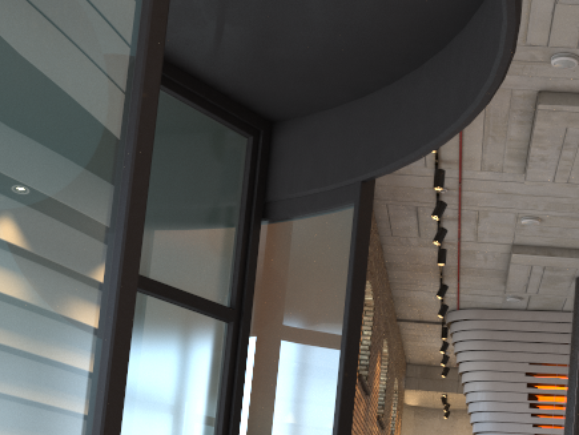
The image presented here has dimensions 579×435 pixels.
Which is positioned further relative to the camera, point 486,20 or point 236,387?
point 236,387

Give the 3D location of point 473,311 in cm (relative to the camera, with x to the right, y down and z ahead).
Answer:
(329, 165, 2102)

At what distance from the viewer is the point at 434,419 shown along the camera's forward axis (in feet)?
109

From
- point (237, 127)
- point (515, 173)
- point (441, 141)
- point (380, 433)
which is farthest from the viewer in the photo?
point (380, 433)

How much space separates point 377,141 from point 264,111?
1.67ft

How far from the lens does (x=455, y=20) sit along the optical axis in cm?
332

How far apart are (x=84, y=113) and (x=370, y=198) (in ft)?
7.83

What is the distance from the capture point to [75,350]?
1.41 meters

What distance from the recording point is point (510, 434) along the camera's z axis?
20.4 meters

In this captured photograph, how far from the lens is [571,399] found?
17.2m

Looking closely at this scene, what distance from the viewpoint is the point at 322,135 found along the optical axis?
401 cm

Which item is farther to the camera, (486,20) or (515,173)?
(515,173)

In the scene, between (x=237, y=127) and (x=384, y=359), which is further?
(x=384, y=359)

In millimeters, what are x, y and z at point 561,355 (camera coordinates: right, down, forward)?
(4785, 2380, 20438)

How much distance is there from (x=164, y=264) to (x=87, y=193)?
2298mm

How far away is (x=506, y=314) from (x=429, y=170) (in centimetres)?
697

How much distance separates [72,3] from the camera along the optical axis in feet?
4.92

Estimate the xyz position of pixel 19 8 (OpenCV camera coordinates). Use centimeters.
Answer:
(-31, -23, 146)

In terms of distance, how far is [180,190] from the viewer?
3841 millimetres

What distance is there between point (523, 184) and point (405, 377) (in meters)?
12.9

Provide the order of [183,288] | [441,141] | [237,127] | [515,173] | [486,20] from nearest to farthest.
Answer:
[486,20] < [441,141] < [183,288] < [237,127] < [515,173]

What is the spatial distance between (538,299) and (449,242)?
11.1 ft

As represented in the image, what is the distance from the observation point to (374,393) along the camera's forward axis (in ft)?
60.8
